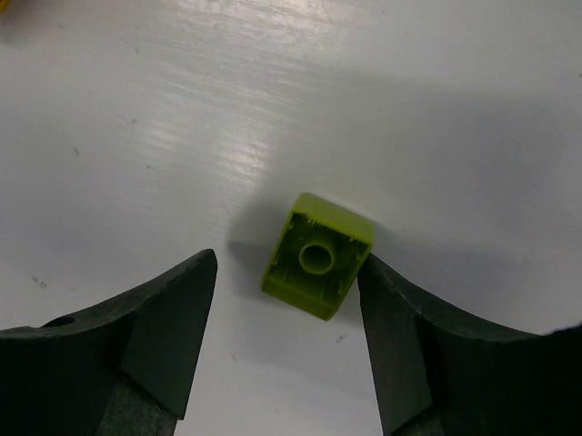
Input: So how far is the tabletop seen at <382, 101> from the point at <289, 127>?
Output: 3.5cm.
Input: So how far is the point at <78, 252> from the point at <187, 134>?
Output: 8.8cm.
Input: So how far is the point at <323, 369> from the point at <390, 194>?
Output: 9.2cm.
